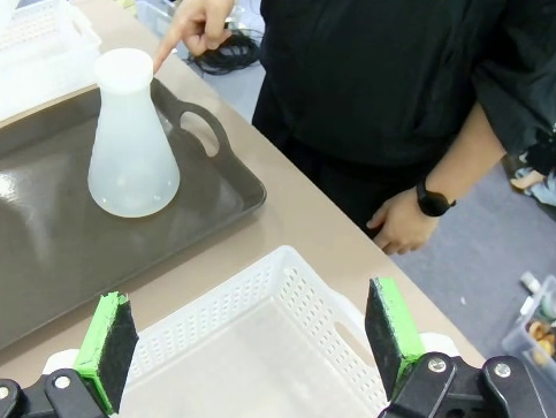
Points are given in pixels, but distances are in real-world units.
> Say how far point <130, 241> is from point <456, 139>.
about 426 millimeters
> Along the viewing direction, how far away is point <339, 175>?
about 670 millimeters
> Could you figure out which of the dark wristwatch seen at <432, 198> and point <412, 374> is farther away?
the dark wristwatch seen at <432, 198>
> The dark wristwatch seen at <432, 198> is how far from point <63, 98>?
about 544 millimeters
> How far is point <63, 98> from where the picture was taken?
about 541 millimeters
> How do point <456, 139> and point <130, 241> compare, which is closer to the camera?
point <130, 241>
